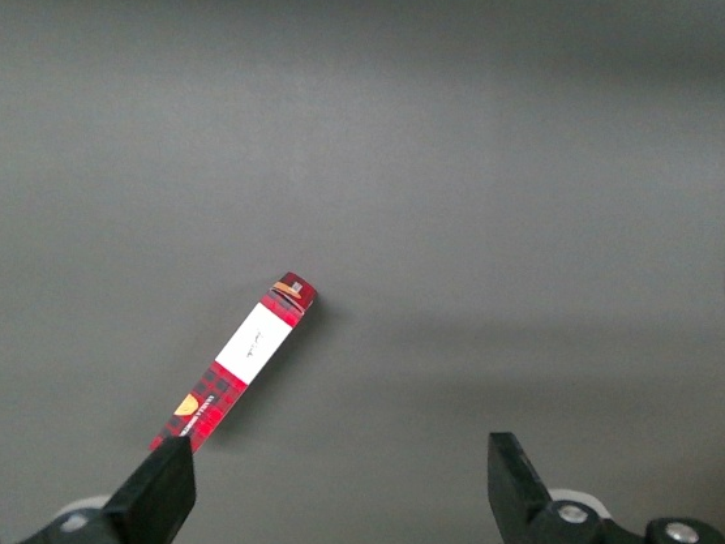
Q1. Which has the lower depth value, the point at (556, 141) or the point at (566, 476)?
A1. the point at (556, 141)

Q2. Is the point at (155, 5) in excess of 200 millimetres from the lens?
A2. yes

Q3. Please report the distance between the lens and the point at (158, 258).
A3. 552 millimetres

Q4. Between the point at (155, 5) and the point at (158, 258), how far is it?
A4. 260 millimetres

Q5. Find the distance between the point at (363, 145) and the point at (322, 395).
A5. 279 millimetres

